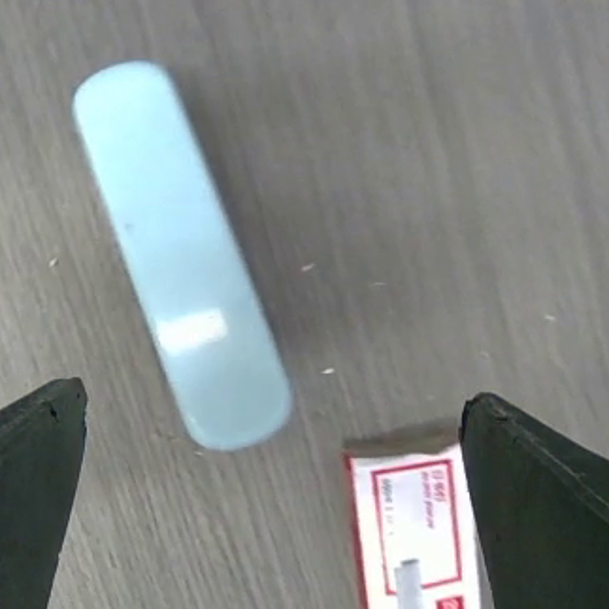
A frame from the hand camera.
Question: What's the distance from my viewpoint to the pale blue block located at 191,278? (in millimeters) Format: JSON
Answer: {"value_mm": 180}

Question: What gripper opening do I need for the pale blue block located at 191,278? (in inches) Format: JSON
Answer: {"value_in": 1}

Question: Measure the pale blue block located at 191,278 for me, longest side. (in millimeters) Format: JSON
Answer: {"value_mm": 101}

